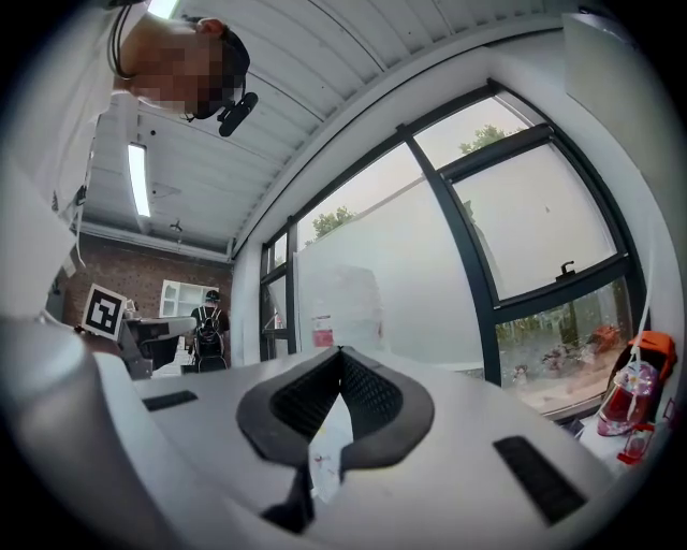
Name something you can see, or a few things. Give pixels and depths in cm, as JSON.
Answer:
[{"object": "bottle", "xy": [346, 306], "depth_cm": 46.7}]

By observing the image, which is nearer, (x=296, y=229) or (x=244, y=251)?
(x=296, y=229)

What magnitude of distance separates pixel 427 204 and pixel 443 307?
646 millimetres

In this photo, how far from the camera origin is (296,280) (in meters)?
1.832

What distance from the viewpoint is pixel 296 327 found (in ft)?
5.449

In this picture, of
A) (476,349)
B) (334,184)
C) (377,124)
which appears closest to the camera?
(476,349)

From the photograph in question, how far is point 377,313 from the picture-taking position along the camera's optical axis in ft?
1.608

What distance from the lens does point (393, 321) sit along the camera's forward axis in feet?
3.255

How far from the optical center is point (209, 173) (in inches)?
55.99

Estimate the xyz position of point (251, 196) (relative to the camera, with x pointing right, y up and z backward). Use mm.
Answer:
(-1277, 1023, -1946)

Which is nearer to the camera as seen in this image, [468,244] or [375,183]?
[468,244]

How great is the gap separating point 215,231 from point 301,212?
1862mm

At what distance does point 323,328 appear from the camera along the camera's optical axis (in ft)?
1.575

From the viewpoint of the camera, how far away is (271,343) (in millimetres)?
2160

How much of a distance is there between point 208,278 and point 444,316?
3692 mm

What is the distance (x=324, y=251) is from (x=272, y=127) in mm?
1343

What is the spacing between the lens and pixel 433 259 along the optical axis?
0.876 m

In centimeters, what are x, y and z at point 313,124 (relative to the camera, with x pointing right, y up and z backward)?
(-28.6, 139.4, -122.0)
